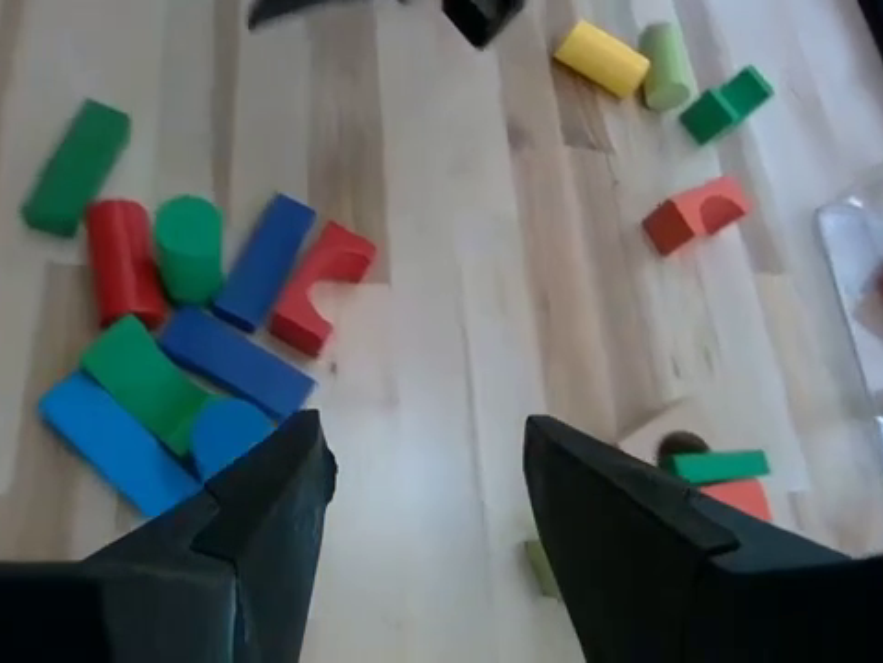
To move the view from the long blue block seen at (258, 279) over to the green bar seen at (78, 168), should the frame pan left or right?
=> Left
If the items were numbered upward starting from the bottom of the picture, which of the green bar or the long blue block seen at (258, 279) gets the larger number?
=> The green bar
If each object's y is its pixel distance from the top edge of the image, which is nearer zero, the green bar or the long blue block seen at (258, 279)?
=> The green bar
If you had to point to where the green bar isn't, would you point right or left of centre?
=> Right
